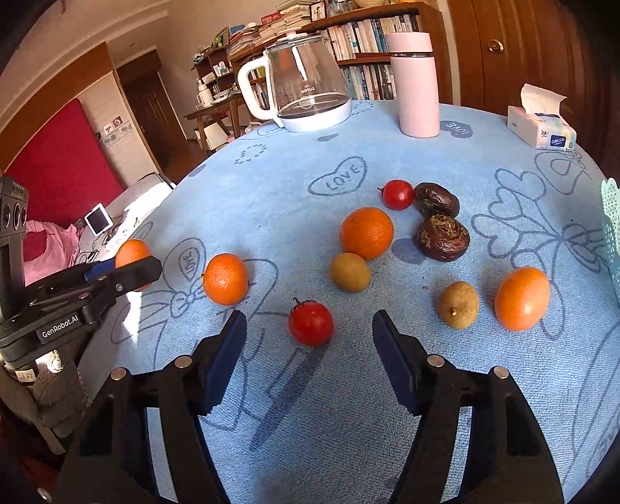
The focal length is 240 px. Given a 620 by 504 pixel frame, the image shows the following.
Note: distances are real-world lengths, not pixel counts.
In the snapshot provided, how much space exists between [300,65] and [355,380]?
0.459m

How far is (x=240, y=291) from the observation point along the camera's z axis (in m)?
0.170

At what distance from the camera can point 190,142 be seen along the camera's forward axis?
3.791 metres

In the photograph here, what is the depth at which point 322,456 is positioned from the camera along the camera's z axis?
0.092m

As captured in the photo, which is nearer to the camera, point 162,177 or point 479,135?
point 479,135

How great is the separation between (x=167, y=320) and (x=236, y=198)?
0.171m

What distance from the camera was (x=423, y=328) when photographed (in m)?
0.131

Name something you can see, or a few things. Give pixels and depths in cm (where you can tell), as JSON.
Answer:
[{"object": "small red tomato-like fruit", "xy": [311, 324], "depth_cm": 13.2}, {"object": "oval orange kumquat-shaped fruit", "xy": [522, 297]}]

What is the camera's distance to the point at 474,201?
18.6 centimetres

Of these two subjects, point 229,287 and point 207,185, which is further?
point 207,185

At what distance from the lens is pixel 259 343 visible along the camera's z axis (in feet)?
0.494

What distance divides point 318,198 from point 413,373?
0.206 m

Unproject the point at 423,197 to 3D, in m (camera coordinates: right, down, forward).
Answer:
(0.093, -0.046, 0.171)

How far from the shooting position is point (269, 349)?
14.6 centimetres

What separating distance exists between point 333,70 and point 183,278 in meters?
0.419

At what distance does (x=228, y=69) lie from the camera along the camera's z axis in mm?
1757

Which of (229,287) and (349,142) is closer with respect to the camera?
(229,287)

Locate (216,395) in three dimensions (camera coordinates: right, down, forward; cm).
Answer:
(-3.2, 5.0, 7.0)
